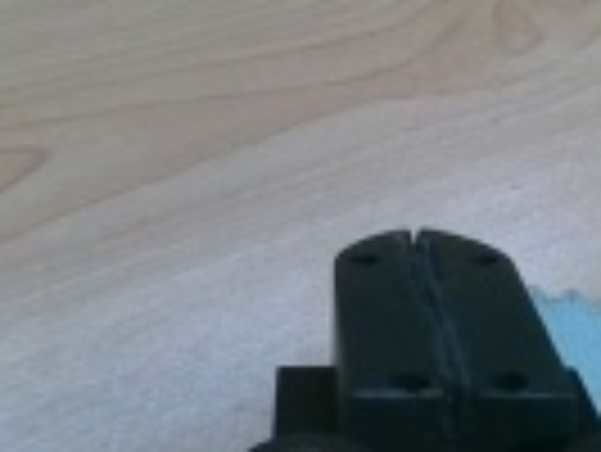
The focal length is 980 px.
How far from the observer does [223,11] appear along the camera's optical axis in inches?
8.14

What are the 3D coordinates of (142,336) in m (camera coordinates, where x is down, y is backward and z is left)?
(0.019, -0.167, 0.027)

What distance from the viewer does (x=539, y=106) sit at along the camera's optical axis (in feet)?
0.680

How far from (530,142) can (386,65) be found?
0.112 feet

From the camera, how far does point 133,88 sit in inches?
7.61

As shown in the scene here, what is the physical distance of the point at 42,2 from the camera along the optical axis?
0.201 meters

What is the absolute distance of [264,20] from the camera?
0.681 feet

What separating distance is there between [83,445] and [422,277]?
0.070 m

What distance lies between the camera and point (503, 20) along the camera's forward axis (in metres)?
0.219

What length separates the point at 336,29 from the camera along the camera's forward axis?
20.9 centimetres

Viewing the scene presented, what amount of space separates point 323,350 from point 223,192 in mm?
36

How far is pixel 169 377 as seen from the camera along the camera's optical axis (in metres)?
0.164

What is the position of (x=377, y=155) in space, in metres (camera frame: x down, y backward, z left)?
(-0.014, -0.194, -0.015)

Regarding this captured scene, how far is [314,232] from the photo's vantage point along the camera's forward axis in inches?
7.20

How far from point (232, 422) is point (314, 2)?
9.6cm

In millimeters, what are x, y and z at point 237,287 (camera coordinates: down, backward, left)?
(11, -175, 11)

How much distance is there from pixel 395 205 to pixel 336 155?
0.60 inches
